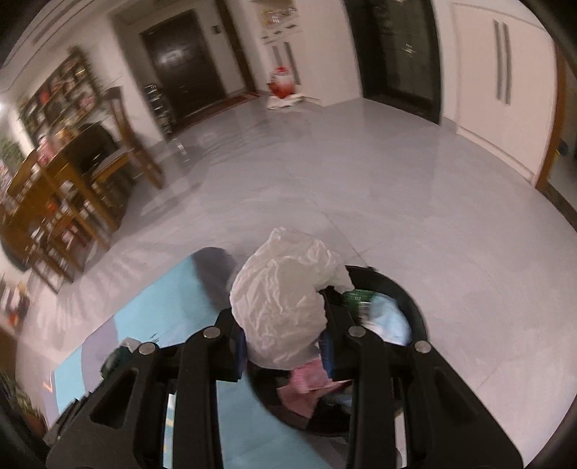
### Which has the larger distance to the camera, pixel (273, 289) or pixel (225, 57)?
pixel (225, 57)

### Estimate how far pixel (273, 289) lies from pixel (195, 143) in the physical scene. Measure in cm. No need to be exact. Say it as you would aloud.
two hundred forty-one centimetres

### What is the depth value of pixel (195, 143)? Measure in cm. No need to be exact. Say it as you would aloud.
two hundred seven centimetres

